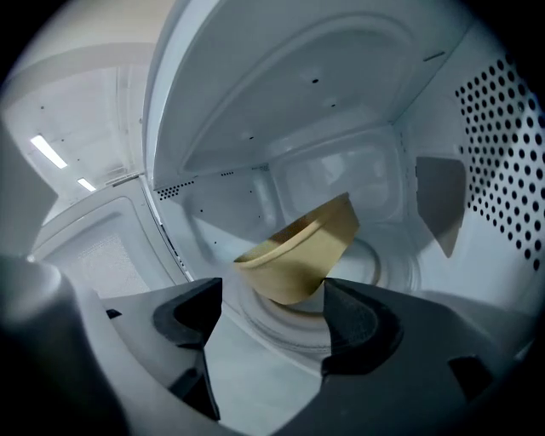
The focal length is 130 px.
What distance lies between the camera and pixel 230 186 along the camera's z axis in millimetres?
250

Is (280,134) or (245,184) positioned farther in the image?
(245,184)

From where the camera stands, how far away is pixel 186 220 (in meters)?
0.181

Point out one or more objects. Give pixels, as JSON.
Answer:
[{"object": "food container", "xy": [298, 255]}, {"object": "glass turntable", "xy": [379, 268]}]

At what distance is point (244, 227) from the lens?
282 mm

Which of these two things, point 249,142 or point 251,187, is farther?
point 251,187

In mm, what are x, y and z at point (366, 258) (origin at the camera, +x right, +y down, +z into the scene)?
(138, 62, 159)

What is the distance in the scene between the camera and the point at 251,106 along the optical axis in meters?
0.095

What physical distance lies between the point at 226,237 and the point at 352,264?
0.731 ft

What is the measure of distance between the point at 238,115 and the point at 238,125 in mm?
18

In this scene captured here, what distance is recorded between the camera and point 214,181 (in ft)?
0.714

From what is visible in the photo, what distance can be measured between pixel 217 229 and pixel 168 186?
11.2 centimetres

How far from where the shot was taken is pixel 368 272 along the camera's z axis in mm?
138

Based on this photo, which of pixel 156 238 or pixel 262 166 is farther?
pixel 262 166

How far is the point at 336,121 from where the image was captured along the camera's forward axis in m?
0.173

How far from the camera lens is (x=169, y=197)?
158 millimetres

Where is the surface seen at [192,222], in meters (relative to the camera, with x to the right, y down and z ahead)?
(-0.127, 0.011, 0.190)

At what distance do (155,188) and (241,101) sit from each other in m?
0.155
